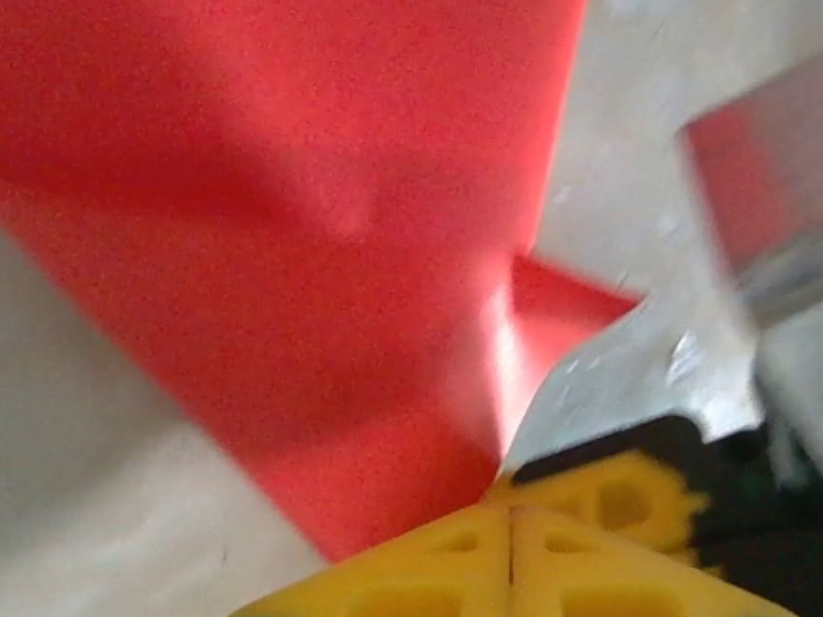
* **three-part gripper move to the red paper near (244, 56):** left 0.036 m, up 0.054 m and forward 0.032 m
